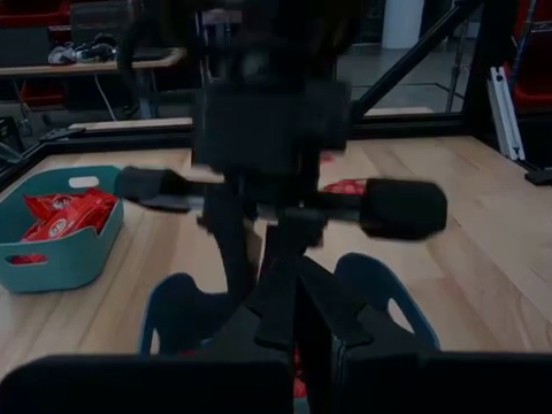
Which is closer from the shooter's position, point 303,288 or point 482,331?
point 303,288

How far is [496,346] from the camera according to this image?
26.5 cm

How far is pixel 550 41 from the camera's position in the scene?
1302mm

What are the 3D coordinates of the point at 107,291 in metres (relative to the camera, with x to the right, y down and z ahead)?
(-0.147, 0.074, 0.315)

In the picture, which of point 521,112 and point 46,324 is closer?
point 46,324

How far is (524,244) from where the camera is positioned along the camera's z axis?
0.371 m

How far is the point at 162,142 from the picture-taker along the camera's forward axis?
622mm

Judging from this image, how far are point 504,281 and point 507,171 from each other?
25.1 centimetres

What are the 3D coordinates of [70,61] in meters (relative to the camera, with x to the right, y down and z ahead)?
(-1.257, -0.890, 2.198)

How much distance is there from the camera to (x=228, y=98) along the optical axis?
6.35 inches

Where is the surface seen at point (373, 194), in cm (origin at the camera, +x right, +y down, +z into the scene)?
(4.8, -0.6, 18.9)

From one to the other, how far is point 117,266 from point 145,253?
2.9cm

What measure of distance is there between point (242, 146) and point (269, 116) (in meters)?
0.018

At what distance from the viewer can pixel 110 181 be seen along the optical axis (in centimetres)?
41.3

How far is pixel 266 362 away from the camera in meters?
0.035

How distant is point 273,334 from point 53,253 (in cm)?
29.0

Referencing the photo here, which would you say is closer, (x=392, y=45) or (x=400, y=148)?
(x=400, y=148)

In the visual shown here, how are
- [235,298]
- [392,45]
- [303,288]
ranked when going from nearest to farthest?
[303,288], [235,298], [392,45]

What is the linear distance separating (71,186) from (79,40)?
2698mm

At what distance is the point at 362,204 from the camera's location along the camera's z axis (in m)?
0.193

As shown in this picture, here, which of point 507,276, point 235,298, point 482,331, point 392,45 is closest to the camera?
point 235,298

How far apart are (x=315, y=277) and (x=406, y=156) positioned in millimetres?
522

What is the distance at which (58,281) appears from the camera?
0.305 m
